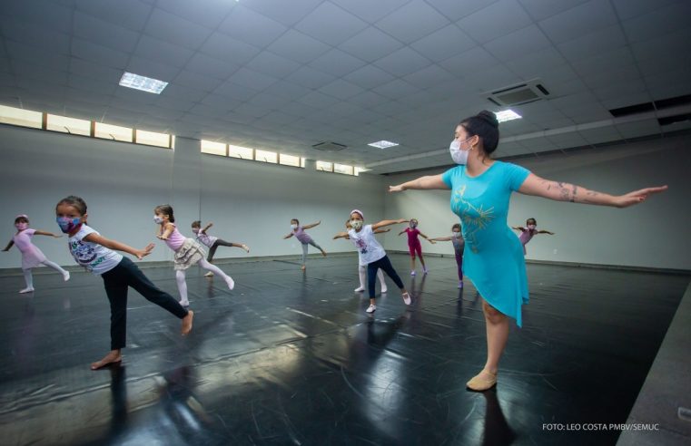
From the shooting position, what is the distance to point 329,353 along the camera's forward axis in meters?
2.94

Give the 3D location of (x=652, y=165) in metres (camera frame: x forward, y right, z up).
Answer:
(9.44, 9.20, 1.73)

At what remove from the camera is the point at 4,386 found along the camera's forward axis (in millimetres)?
2281

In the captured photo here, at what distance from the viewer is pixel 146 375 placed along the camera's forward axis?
2.47 metres

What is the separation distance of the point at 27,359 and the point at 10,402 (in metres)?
0.89

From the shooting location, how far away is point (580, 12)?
12.5 ft

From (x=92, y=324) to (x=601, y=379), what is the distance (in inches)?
205

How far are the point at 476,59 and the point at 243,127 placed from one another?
6.11 meters

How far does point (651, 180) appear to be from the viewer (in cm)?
950

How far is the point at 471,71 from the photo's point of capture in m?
5.30

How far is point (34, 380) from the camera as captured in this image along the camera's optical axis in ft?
7.82

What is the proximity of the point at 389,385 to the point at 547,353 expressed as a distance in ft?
5.68

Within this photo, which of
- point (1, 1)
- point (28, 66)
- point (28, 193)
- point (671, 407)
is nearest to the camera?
point (671, 407)

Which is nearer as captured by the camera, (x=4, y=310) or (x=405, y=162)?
(x=4, y=310)

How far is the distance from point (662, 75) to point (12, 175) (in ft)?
45.6

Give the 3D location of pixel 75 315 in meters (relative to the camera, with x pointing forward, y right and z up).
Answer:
(4.07, -3.49, -1.20)

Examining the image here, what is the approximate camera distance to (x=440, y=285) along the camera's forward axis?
6.83 metres

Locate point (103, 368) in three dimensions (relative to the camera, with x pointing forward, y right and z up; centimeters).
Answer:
(260, -200, -120)

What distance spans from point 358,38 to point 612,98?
5712 mm

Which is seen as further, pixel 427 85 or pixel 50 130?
pixel 50 130

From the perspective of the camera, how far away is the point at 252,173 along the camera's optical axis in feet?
39.3

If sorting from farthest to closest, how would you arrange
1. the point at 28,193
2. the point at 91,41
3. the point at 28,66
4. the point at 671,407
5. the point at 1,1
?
the point at 28,193 > the point at 28,66 > the point at 91,41 > the point at 1,1 > the point at 671,407

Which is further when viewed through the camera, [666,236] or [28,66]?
[666,236]
